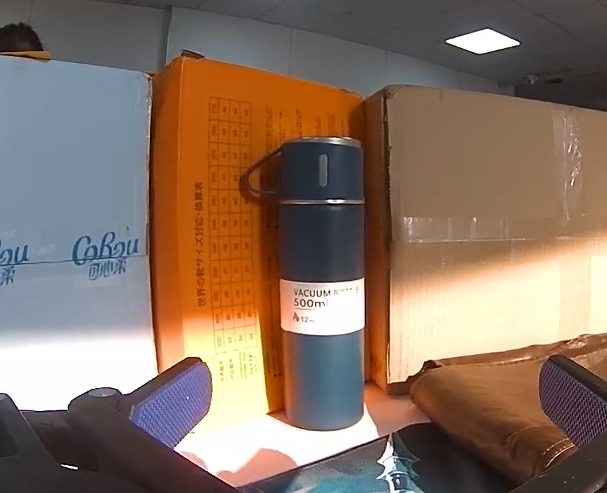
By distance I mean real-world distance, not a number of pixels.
Going straight from the point at (362, 457) to the point at (145, 322) covers 18.8 cm.
The distance between the lens and the point at (17, 15) is 326.4 cm.
The additional distance from the camera to the point at (424, 391), beyond the point at (362, 457), is 6.5 cm.
The point at (371, 326) has a depth from the camera of 47.0 cm.
Relative to the camera, the point at (145, 322) sits at a depth of 37.3 cm.
Seen from the camera, the point at (87, 168) lies at a depth of 33.7 cm.
